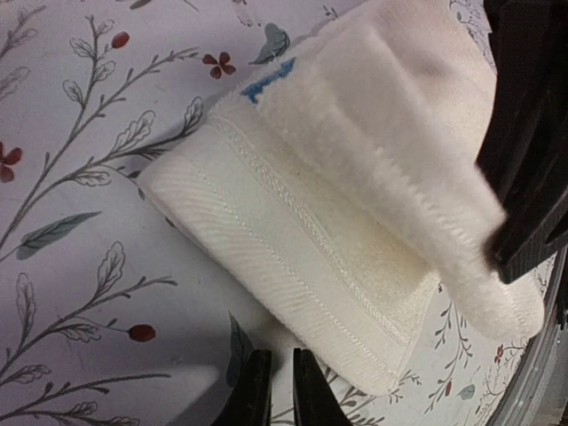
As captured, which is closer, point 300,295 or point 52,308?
point 52,308

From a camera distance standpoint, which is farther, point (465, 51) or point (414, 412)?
point (465, 51)

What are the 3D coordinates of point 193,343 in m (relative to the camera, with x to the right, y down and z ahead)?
(-0.028, 0.043, 0.086)

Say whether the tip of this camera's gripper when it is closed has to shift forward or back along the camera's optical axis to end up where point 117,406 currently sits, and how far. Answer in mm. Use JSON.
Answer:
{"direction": "back", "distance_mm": 23}

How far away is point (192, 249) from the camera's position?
91 millimetres

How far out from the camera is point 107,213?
0.080m

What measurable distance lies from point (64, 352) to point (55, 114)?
73 millimetres

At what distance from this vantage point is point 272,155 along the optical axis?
0.304 ft

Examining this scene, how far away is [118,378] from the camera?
73 mm

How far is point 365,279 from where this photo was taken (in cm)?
11.4

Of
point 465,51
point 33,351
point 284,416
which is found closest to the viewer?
point 33,351

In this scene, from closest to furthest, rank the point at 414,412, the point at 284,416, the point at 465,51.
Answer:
the point at 284,416 → the point at 414,412 → the point at 465,51

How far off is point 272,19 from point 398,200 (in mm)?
105

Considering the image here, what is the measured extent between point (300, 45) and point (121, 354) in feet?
0.451

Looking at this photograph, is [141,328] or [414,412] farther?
[414,412]

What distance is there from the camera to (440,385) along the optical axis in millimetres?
142

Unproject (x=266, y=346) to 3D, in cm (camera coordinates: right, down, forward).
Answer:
(-0.5, 4.8, 9.7)

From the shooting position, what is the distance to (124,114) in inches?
3.35

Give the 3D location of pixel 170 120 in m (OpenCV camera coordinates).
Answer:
(-0.036, -0.029, 0.092)

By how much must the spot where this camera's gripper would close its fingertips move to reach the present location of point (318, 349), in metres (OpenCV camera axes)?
(0.013, -0.002, 0.006)

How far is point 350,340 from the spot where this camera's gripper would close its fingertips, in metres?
0.030

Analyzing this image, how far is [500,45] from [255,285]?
10.2cm

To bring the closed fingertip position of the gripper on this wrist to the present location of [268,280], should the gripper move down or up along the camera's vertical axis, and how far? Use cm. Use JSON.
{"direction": "up", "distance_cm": 3.0}

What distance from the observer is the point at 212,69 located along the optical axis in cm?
10.1

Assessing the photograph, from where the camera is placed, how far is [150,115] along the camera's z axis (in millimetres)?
89

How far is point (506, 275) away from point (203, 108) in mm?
103
